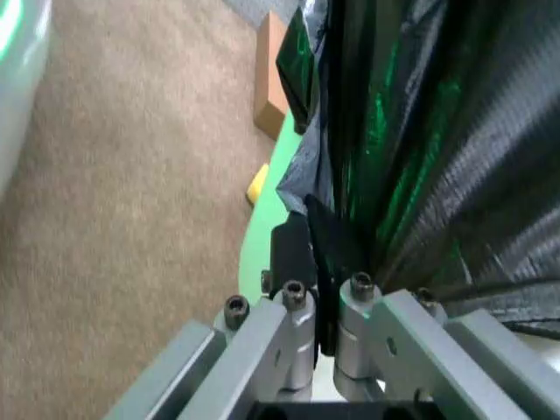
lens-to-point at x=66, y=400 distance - 0.27 m.
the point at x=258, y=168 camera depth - 0.58 m.
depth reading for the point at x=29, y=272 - 0.29 m.
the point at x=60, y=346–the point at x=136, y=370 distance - 0.08 m.
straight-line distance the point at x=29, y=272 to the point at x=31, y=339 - 0.05 m.
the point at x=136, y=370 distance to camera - 0.32 m.
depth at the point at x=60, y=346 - 0.28 m.
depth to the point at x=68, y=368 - 0.28 m.
